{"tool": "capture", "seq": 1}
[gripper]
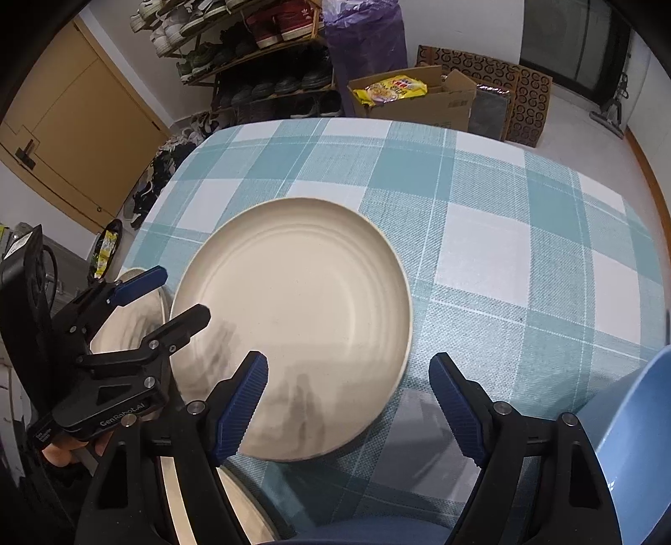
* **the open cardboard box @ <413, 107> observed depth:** 0.50 m
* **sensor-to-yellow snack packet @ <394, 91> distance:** 0.51 m
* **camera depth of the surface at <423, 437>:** 0.15 m
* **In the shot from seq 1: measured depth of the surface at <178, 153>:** 1.00 m
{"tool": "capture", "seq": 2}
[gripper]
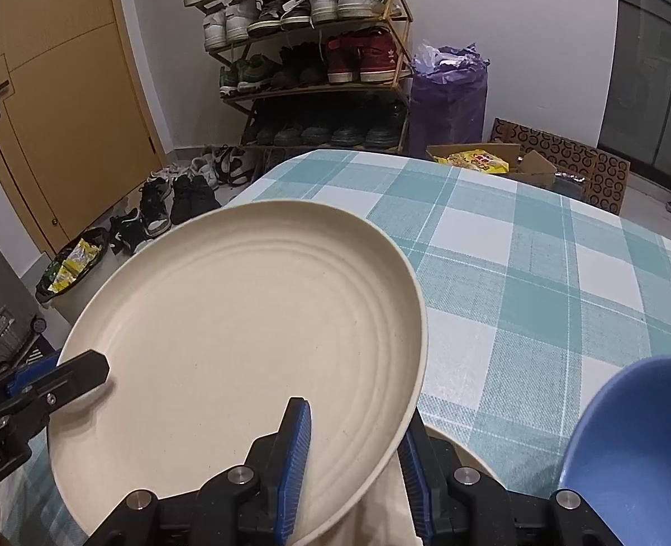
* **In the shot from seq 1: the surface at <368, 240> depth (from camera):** 0.18 m
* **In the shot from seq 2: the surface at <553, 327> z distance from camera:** 0.23 m
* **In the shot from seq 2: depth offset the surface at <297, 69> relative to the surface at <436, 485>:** 0.91 m
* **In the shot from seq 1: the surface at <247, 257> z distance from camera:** 0.21 m
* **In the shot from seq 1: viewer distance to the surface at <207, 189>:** 0.28 m
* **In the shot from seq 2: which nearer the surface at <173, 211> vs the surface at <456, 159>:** the surface at <456, 159>
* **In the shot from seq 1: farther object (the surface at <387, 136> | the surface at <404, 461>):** the surface at <387, 136>
